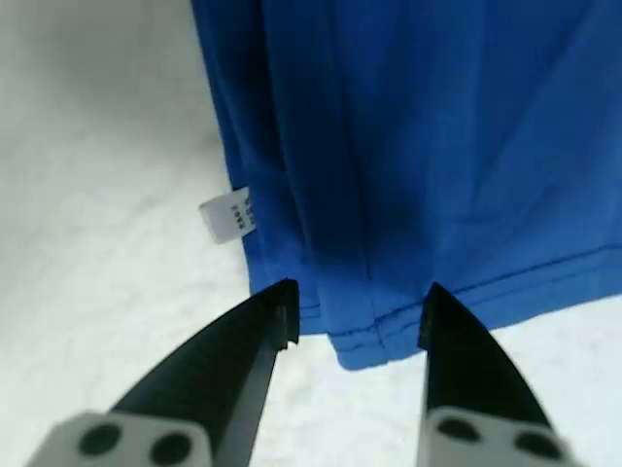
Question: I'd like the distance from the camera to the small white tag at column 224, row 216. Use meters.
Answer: About 0.144m.

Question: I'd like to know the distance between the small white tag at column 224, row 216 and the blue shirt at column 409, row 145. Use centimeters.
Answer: My estimate is 6.3cm.

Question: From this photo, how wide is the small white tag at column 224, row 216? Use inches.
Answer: Probably around 0.6in.

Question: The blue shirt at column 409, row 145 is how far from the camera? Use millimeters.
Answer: About 136mm from the camera.

